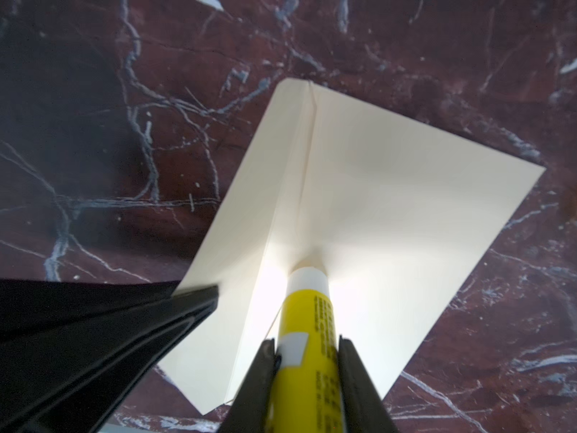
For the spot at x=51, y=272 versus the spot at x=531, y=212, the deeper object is the spot at x=51, y=272.
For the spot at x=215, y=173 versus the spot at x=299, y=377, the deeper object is the spot at x=215, y=173.
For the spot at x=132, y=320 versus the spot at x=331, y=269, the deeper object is the spot at x=331, y=269.
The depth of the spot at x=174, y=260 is fourteen centimetres.
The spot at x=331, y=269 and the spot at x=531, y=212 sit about ten centimetres from each other.
